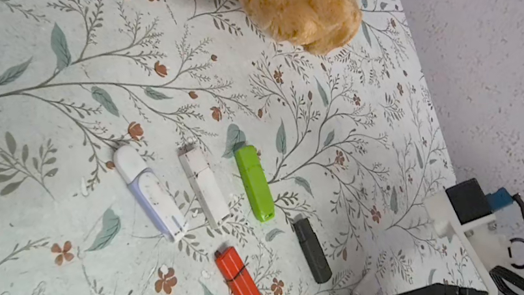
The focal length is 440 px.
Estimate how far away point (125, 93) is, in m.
0.307
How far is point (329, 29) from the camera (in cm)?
31.2
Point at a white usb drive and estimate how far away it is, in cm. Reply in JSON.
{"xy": [191, 155], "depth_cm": 32.5}
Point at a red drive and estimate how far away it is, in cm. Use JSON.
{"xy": [230, 264], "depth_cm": 32.3}
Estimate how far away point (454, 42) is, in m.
0.725
